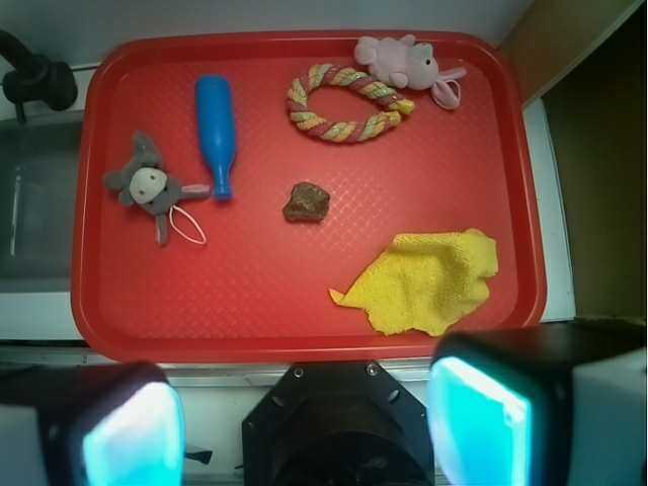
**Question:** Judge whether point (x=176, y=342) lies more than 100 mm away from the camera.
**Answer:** yes

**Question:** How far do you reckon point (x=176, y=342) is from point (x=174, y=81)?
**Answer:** roughly 239 mm

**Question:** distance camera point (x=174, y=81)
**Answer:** roughly 306 mm

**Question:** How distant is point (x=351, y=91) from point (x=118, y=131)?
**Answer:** roughly 220 mm

